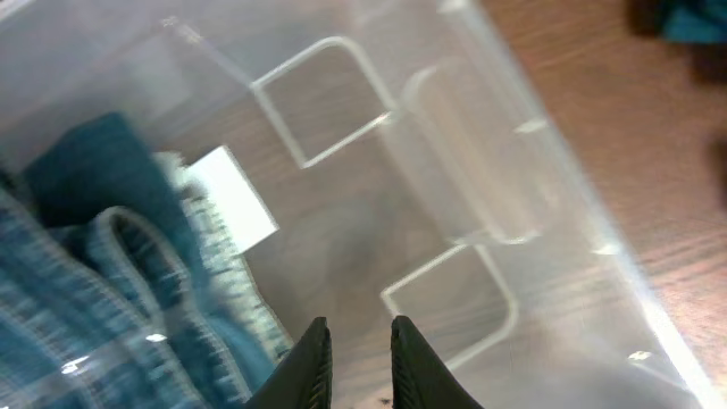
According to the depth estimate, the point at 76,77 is 0.267 meters from the camera.
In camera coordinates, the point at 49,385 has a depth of 0.167 meters.
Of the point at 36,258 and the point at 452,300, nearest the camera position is the point at 36,258.
